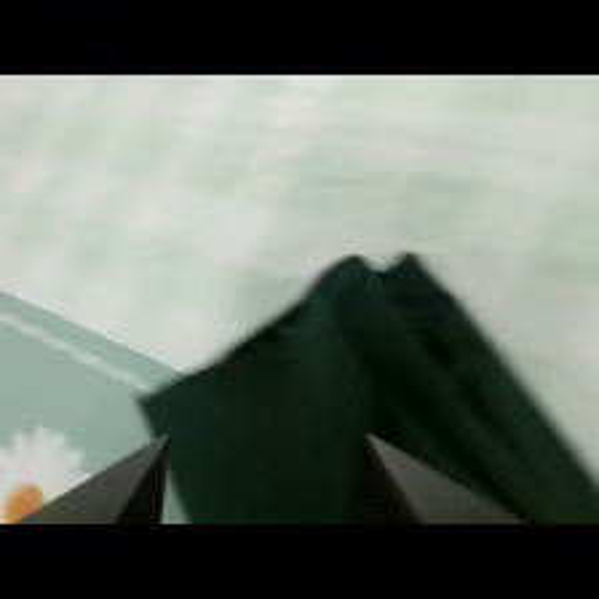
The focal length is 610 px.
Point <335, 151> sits 36 centimetres from the camera.
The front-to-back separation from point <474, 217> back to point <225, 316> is 6 centimetres.
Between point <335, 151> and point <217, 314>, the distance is 12 centimetres.
